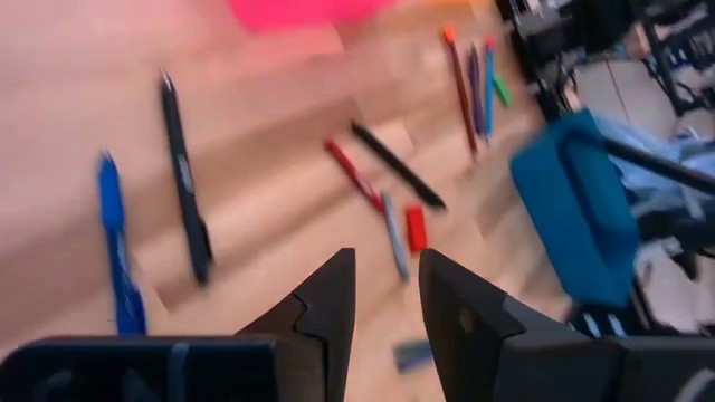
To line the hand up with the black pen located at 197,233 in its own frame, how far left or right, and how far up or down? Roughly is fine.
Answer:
The gripper should go 117 mm to the left and 44 mm down.
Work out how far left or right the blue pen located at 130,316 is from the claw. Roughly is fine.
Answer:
Looks like 141 mm to the left.
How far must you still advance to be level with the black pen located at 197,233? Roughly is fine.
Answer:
119 mm in the pointing direction.
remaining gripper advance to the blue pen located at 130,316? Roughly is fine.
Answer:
Around 73 mm to go.
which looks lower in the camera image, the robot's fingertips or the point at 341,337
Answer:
In the camera image, the point at 341,337 appears lower than the robot's fingertips.
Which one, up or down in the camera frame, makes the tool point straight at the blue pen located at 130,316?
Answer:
Down from the camera's view.
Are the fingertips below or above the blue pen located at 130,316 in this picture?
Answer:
The fingertips appear above the blue pen located at 130,316 in the picture.
